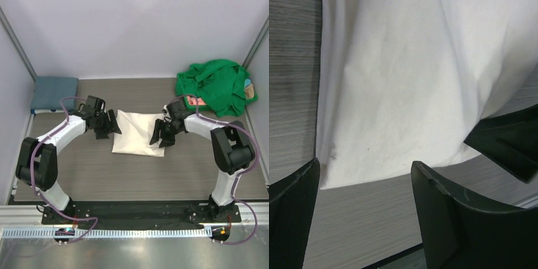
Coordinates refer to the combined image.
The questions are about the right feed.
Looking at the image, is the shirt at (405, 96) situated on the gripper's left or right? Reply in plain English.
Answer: I'm going with right.
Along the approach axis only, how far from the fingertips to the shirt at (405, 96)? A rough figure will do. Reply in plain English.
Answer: Approximately 69 millimetres.
